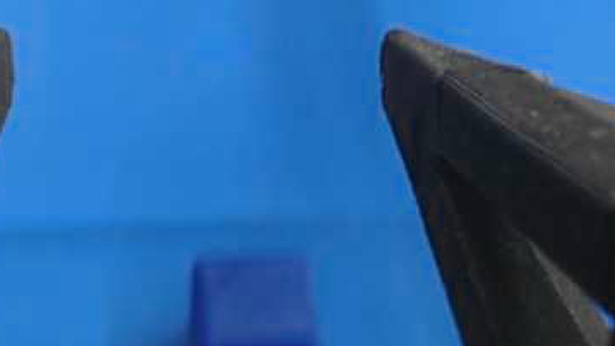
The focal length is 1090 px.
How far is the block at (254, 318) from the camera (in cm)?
34.9
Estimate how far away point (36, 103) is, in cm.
47.1
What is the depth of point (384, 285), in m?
0.408
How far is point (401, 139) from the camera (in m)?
0.156
